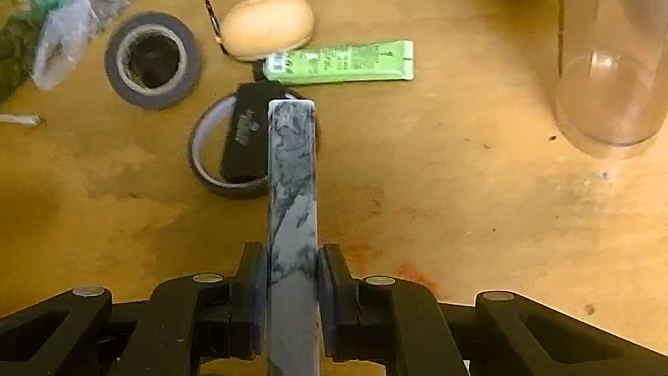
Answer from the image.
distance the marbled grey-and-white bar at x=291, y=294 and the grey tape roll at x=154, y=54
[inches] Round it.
13 inches
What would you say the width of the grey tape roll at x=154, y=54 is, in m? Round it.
0.07 meters
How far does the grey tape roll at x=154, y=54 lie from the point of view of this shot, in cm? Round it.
41 centimeters
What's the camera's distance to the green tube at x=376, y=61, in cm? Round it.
36 centimeters
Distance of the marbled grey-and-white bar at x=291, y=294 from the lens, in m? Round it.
0.13 meters
